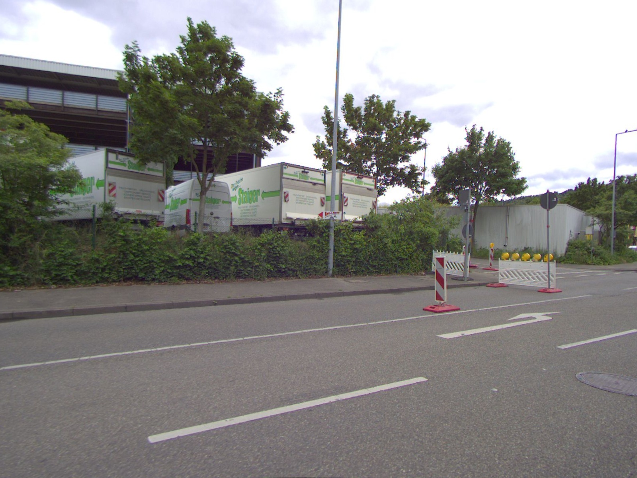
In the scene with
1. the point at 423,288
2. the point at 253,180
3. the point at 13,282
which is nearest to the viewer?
the point at 13,282

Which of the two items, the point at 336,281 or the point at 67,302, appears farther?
the point at 336,281

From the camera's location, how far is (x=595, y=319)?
808 centimetres

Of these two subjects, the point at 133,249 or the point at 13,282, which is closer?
the point at 13,282

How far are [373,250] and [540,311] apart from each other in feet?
27.4

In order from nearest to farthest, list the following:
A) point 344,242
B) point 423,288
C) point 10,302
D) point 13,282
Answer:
point 10,302, point 13,282, point 423,288, point 344,242

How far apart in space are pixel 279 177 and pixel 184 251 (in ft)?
18.8

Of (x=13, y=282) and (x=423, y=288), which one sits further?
(x=423, y=288)

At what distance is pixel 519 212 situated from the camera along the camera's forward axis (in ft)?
117

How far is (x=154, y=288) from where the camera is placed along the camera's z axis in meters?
9.80

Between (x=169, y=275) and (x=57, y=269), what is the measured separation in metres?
2.89

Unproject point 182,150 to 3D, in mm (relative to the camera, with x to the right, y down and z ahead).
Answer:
(-4780, -2961, 13588)

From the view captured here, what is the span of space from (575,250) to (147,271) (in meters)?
33.5

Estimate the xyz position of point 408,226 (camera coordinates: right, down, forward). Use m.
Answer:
(4.07, -0.56, 17.98)

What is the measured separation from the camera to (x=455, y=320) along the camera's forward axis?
7.58m

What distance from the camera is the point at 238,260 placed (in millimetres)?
13129

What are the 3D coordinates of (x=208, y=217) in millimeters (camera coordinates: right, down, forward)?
(-4424, -824, 15652)

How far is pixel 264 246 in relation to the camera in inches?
614

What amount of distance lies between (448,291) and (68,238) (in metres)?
11.5

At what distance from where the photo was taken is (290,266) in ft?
47.2

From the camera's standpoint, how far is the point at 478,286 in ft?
46.1

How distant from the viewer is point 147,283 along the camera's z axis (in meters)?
10.5

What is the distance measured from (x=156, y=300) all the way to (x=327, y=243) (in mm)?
7622
